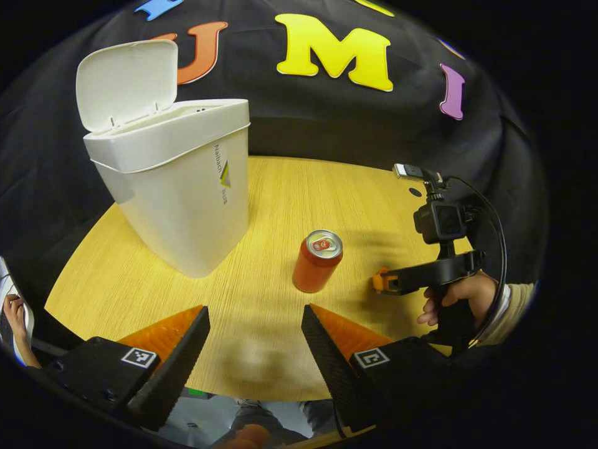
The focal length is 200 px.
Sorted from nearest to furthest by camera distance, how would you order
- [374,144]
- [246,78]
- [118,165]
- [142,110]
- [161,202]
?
[118,165]
[161,202]
[142,110]
[246,78]
[374,144]

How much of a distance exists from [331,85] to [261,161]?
13.73 inches

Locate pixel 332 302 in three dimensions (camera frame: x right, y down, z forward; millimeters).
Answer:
(62, 147, 312)

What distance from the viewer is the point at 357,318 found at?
0.958 ft

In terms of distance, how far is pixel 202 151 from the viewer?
18.4cm

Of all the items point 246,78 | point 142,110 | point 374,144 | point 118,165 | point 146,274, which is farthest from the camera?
point 374,144

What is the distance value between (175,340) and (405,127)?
28.21 inches

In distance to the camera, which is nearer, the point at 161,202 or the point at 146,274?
the point at 161,202

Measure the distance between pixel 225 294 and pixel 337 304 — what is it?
18.9 centimetres

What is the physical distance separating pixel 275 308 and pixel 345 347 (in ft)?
0.74

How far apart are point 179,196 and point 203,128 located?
3.43 inches

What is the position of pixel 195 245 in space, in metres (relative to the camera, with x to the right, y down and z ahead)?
(-0.141, 0.033, 0.244)

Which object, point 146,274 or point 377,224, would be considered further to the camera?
point 377,224

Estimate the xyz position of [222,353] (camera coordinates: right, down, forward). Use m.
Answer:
(-0.102, 0.218, 0.220)

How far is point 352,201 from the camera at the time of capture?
1.694 ft

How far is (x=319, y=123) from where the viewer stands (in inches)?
19.96

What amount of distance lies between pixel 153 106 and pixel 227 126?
0.19 m

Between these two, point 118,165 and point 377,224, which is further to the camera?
point 377,224

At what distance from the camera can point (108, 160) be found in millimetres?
125

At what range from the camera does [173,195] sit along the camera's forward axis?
0.575 ft

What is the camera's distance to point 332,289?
33.0 centimetres

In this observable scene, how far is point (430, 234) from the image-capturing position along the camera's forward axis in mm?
232

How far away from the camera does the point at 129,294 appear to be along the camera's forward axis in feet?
0.79
